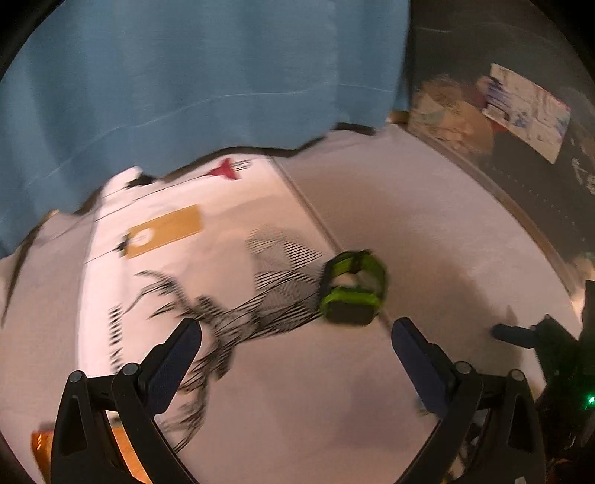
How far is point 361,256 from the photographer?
0.669 ft

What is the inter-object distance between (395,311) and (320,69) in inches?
12.88

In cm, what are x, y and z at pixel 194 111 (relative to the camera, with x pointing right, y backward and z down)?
(-14.3, -25.6, -19.8)

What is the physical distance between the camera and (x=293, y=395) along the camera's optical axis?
0.148 meters

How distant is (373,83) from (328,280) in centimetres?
37.9

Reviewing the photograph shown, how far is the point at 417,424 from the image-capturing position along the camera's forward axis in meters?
0.124

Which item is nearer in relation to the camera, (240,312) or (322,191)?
(240,312)

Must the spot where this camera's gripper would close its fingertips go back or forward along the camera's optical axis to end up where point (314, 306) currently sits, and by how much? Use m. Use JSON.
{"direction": "forward", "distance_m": 0.065}

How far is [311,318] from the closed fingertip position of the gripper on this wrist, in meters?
0.063

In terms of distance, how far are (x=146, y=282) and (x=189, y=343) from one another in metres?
0.165

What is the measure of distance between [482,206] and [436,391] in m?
0.374

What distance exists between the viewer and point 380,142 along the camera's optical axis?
0.408 m

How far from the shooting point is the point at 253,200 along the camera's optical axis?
286mm

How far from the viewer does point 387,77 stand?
30.4cm

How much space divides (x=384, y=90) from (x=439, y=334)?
411 mm

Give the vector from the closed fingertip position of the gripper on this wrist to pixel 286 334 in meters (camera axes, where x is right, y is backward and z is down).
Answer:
(-0.007, -0.049, 0.033)

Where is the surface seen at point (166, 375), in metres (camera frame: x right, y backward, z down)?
(-0.049, -0.067, 0.046)

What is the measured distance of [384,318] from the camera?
0.187 m

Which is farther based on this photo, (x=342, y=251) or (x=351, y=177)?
(x=351, y=177)

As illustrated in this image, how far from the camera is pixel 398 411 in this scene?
0.440 feet

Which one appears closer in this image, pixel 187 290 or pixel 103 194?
pixel 187 290

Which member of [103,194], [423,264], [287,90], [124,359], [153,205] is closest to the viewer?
[124,359]

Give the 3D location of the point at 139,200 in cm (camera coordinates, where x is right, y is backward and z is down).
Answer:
(-25.3, -30.0, -8.3)

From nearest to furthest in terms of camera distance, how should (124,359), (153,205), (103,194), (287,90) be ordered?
(124,359) → (287,90) → (153,205) → (103,194)

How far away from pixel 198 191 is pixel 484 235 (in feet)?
1.390

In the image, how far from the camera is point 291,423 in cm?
13.4

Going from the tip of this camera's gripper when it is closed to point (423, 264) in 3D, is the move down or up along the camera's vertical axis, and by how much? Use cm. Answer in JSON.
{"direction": "up", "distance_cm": 2.1}
